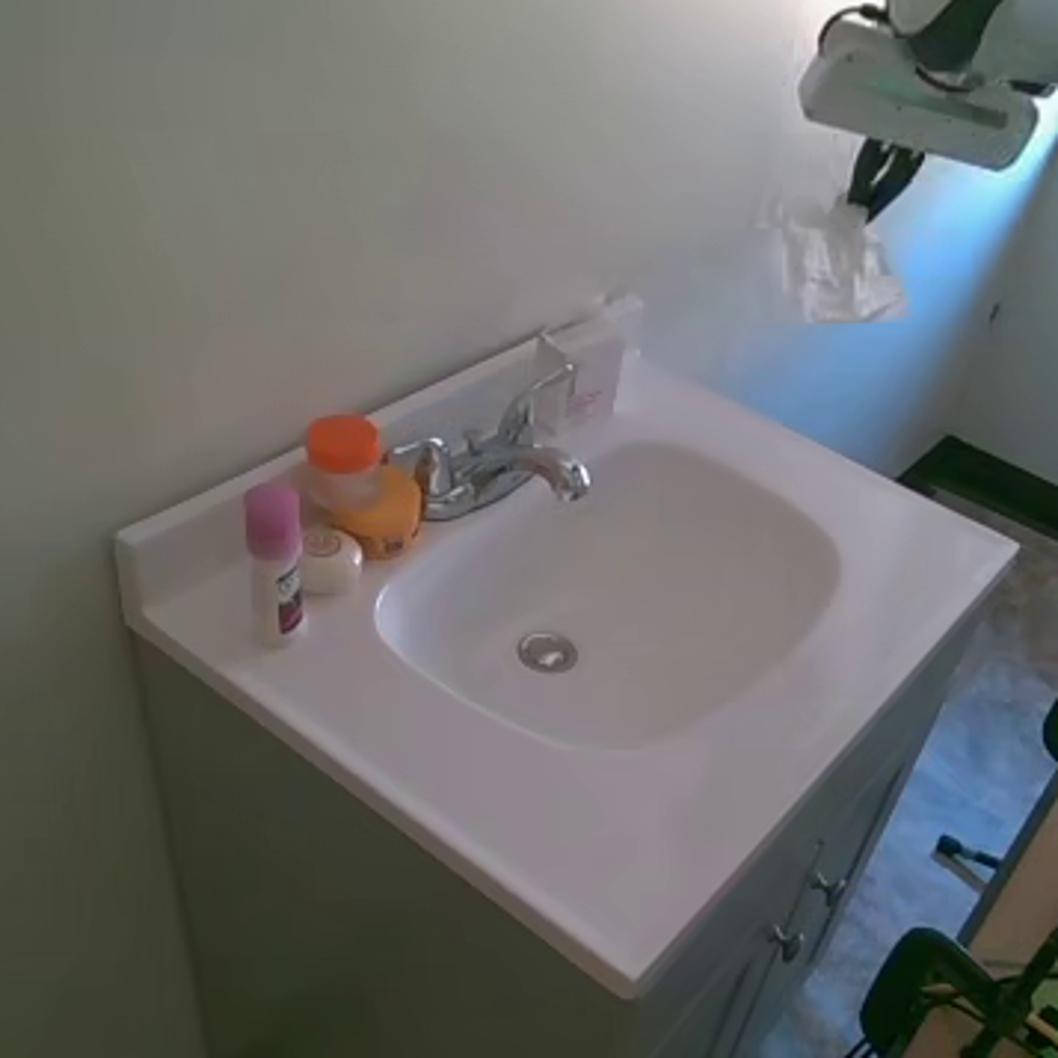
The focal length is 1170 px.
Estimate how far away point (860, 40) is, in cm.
90.5
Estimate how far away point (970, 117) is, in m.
0.957
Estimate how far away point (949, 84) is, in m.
0.902
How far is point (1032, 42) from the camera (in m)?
0.769
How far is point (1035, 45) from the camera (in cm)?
77.2
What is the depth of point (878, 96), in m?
0.939
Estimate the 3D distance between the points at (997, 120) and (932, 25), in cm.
23.7
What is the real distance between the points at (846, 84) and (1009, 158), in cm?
16.4
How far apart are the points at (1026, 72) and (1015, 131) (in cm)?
17.8
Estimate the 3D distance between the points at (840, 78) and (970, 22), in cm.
20.0
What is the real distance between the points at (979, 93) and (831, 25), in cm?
13.2
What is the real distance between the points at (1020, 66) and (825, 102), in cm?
19.1
